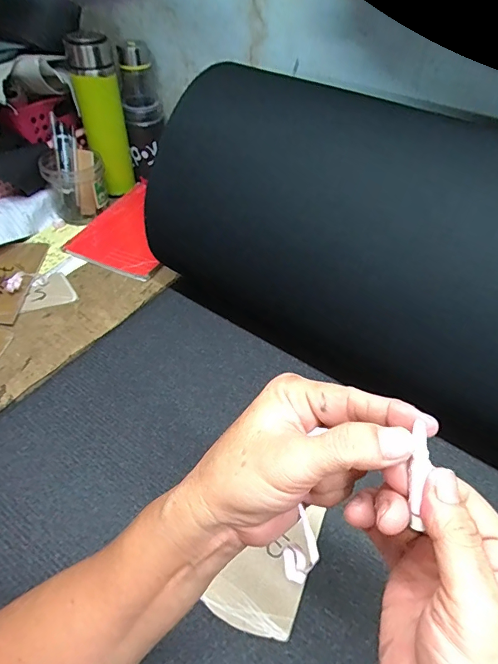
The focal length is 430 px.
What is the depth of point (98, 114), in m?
0.63
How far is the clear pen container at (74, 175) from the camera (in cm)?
66.6
